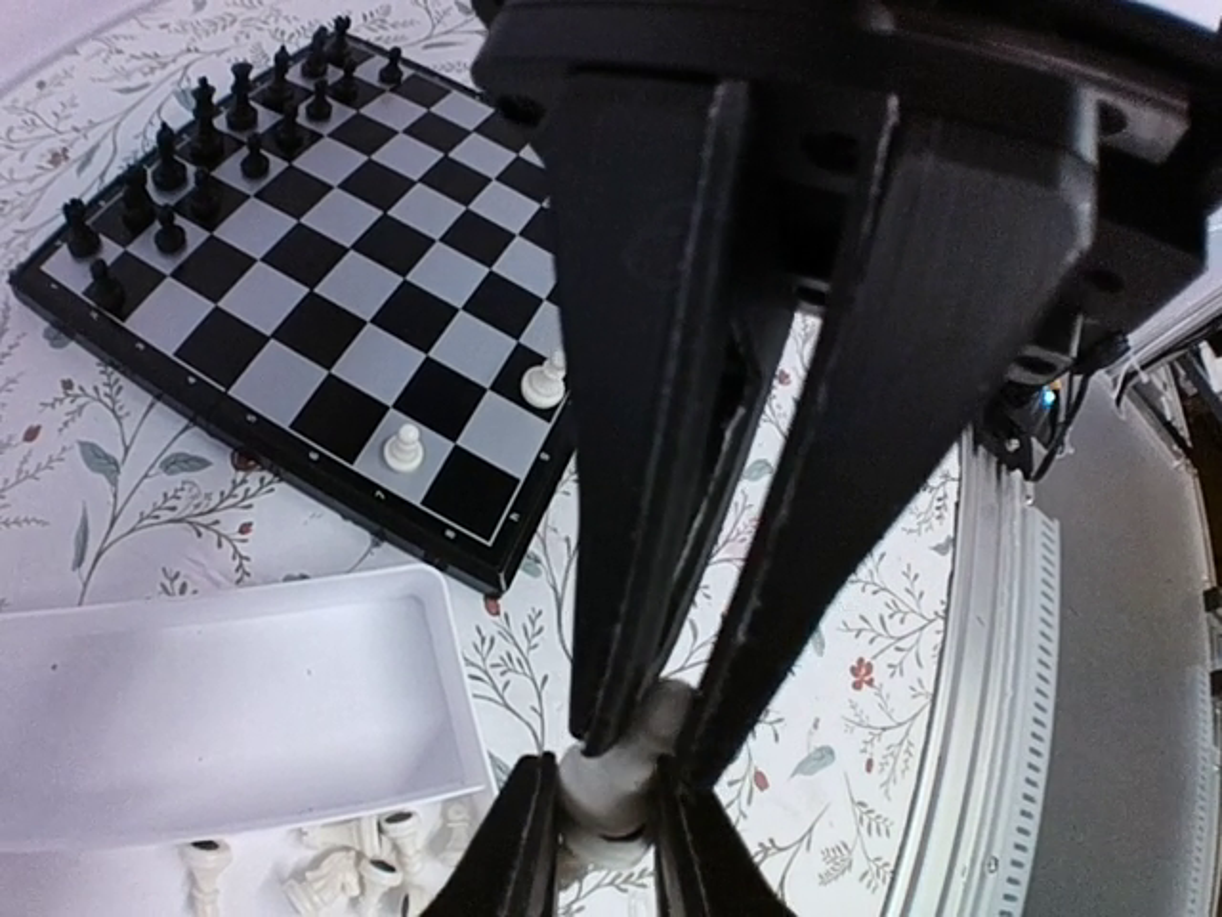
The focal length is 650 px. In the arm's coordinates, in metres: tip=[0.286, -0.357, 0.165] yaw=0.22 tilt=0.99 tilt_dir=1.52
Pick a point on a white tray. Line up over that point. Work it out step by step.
White tray: pixel (308, 702)
Going straight down, the gripper lands at: (607, 779)
Error right in the image: about -0.057 m
Error up in the image: about 0.020 m
Image right, in the arm's axes = (cos(yaw), sin(yaw)) = (cos(0.22), sin(0.22)) = (0.976, 0.218)
Image up, in the arm's axes = (-sin(yaw), cos(yaw)) = (-0.218, 0.976)
Move = error right * image right + error up * image up = -0.057 * (0.976, 0.218) + 0.020 * (-0.218, 0.976) = (-0.060, 0.007) m
Target = tip + move = (0.286, -0.357) + (-0.060, 0.007) = (0.226, -0.350) m
Distance to move = sqrt((-0.060)^2 + 0.007^2) = 0.060 m
Lined up already (within 0.02 m)? 0.060 >= 0.02, so no
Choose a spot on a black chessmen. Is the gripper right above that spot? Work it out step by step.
Black chessmen: pixel (83, 237)
Going straight down, the gripper lands at: (607, 779)
Error right in the image: about -0.209 m
Error up in the image: about 0.195 m
Image right, in the arm's axes = (cos(yaw), sin(yaw)) = (cos(0.22), sin(0.22)) = (0.976, 0.218)
Image up, in the arm's axes = (-sin(yaw), cos(yaw)) = (-0.218, 0.976)
Move = error right * image right + error up * image up = -0.209 * (0.976, 0.218) + 0.195 * (-0.218, 0.976) = (-0.246, 0.145) m
Target = tip + move = (0.286, -0.357) + (-0.246, 0.145) = (0.040, -0.212) m
Distance to move = sqrt((-0.246)^2 + 0.145^2) = 0.286 m
Lined up (within 0.02 m)? 0.286 >= 0.02, so no
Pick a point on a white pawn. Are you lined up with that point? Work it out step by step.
White pawn: pixel (405, 453)
Going straight down, the gripper lands at: (607, 779)
Error right in the image: about -0.031 m
Error up in the image: about 0.117 m
Image right, in the arm's axes = (cos(yaw), sin(yaw)) = (cos(0.22), sin(0.22)) = (0.976, 0.218)
Image up, in the arm's axes = (-sin(yaw), cos(yaw)) = (-0.218, 0.976)
Move = error right * image right + error up * image up = -0.031 * (0.976, 0.218) + 0.117 * (-0.218, 0.976) = (-0.056, 0.107) m
Target = tip + move = (0.286, -0.357) + (-0.056, 0.107) = (0.230, -0.250) m
Distance to move = sqrt((-0.056)^2 + 0.107^2) = 0.121 m
Lined up (within 0.02 m)? 0.121 >= 0.02, so no
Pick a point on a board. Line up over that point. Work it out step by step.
Board: pixel (363, 291)
Going straight down, the gripper lands at: (607, 779)
Error right in the image: about -0.065 m
Error up in the image: about 0.200 m
Image right, in the arm's axes = (cos(yaw), sin(yaw)) = (cos(0.22), sin(0.22)) = (0.976, 0.218)
Image up, in the arm's axes = (-sin(yaw), cos(yaw)) = (-0.218, 0.976)
Move = error right * image right + error up * image up = -0.065 * (0.976, 0.218) + 0.200 * (-0.218, 0.976) = (-0.107, 0.181) m
Target = tip + move = (0.286, -0.357) + (-0.107, 0.181) = (0.179, -0.176) m
Distance to move = sqrt((-0.107)^2 + 0.181^2) = 0.210 m
Lined up already (within 0.02 m)? 0.210 >= 0.02, so no
